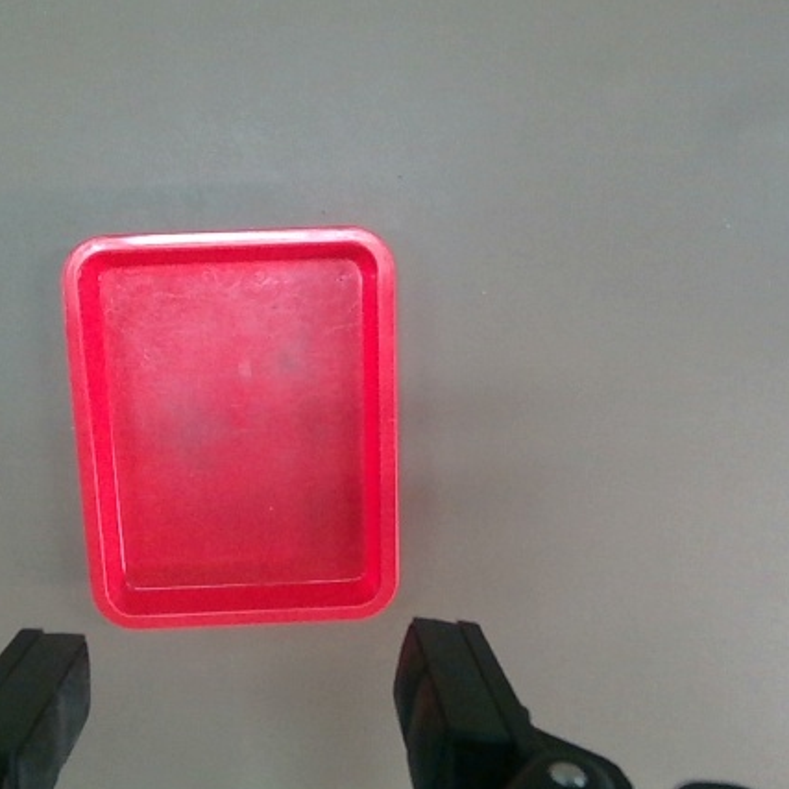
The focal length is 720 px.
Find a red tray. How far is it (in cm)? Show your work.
Pixel: (235, 355)
Edges: (227, 233), (242, 623)
Size in pixels = √((242 - 227)² + (623 - 233)²) = 390 px
Real size ≈ 33.0 cm
Distance = focal length · real size / size in pixels = 720 · 33.0 / 390 = 60.9 cm
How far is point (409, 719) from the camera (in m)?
0.242
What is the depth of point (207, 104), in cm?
57.2
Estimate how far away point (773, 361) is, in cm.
61.7
